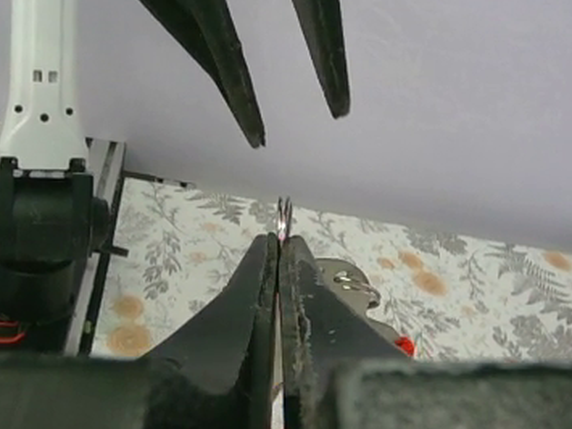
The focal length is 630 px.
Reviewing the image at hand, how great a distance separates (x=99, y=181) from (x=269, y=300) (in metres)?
0.649

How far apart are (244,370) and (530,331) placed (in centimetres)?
70.5

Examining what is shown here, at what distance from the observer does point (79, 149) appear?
46.2 cm

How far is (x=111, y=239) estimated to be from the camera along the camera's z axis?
0.647 metres

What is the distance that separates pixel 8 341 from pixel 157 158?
36.0cm

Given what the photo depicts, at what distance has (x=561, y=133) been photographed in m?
0.850

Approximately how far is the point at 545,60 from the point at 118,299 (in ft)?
1.933

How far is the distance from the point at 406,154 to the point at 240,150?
222 mm

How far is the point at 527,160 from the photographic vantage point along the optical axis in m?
0.869

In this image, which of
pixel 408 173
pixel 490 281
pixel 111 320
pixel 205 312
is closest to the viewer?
pixel 205 312

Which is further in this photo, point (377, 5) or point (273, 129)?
point (273, 129)

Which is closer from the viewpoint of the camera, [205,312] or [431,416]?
[431,416]

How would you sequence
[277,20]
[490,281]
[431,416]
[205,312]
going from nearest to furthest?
[431,416], [205,312], [277,20], [490,281]

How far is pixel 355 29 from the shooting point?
739mm

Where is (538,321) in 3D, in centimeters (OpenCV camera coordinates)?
(29.1, 12.3, 73.3)

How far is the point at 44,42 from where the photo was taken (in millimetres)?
439

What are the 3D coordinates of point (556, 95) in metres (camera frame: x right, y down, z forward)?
(0.355, -0.155, 0.816)

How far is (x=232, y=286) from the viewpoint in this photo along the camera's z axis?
0.367ft

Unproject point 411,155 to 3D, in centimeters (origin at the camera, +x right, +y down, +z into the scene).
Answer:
(16.9, -8.0, 84.7)

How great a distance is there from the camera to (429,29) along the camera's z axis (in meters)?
0.748

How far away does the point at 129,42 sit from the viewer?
721mm

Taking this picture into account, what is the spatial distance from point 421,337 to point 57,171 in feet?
1.292

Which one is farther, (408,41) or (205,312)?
(408,41)
